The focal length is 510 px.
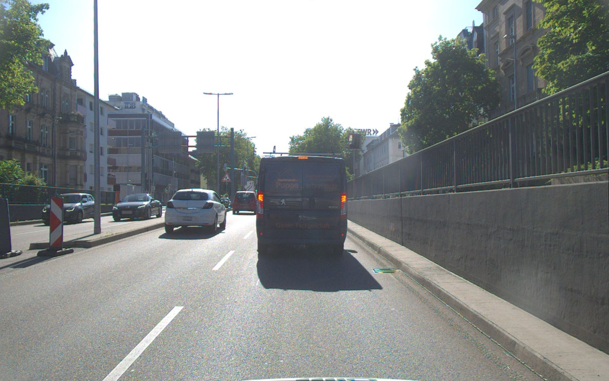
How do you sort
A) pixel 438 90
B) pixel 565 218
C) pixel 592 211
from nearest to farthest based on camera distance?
1. pixel 592 211
2. pixel 565 218
3. pixel 438 90

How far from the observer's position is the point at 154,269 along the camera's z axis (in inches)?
371

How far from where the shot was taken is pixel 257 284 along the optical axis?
8.31m

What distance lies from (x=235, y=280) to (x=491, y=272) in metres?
4.03

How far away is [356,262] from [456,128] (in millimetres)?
28237

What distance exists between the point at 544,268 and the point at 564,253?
1.50 ft

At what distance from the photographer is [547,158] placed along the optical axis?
613 centimetres

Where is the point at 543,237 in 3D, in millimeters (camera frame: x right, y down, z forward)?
(2535, 510, 5544)

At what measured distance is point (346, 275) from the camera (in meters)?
9.21

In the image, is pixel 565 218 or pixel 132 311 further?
pixel 132 311

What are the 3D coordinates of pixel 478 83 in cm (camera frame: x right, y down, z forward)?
(1240, -725, 3768)

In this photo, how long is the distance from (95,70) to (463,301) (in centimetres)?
1251

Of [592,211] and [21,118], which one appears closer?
[592,211]

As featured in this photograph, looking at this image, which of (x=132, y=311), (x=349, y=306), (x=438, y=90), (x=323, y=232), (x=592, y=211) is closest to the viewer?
(x=592, y=211)

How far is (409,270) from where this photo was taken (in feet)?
31.0

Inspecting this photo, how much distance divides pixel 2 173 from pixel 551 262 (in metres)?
47.9

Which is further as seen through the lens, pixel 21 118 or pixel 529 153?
pixel 21 118

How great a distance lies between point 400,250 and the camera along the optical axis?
11474 mm

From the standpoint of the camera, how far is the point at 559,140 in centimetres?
588

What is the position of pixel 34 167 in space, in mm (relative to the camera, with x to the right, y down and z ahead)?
(-29070, -2026, 54081)

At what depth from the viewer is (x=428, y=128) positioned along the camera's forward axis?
40946 millimetres

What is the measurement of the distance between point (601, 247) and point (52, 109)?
207ft

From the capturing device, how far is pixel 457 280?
25.3ft
